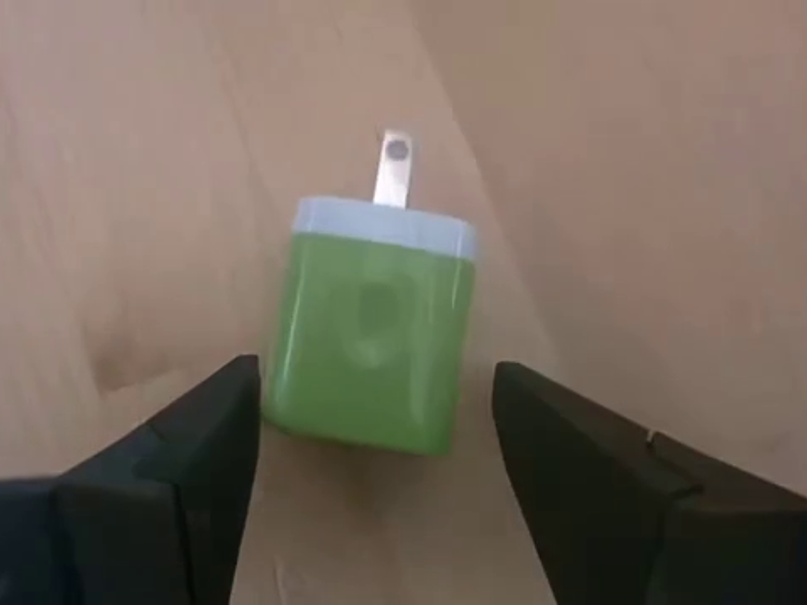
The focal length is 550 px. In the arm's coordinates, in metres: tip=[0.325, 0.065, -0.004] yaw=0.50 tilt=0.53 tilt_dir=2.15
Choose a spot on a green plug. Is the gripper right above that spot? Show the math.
Green plug: pixel (374, 328)
Spot straight below the gripper: (395, 392)
Offset right in the image ~ -0.004 m
Offset up in the image ~ 0.009 m
Image right, in the arm's axes = (cos(yaw), sin(yaw)) = (cos(0.50), sin(0.50)) = (0.878, 0.479)
Image up, in the arm's axes = (-sin(yaw), cos(yaw)) = (-0.479, 0.878)
Move = offset right * image right + offset up * image up = -0.004 * (0.878, 0.479) + 0.009 * (-0.479, 0.878) = (-0.008, 0.006) m
Target = tip + move = (0.325, 0.065) + (-0.008, 0.006) = (0.317, 0.071) m
Distance to move = sqrt((-0.008)**2 + 0.006**2) = 0.010 m
Lined up (within 0.02 m)? 0.010 < 0.02, so yes
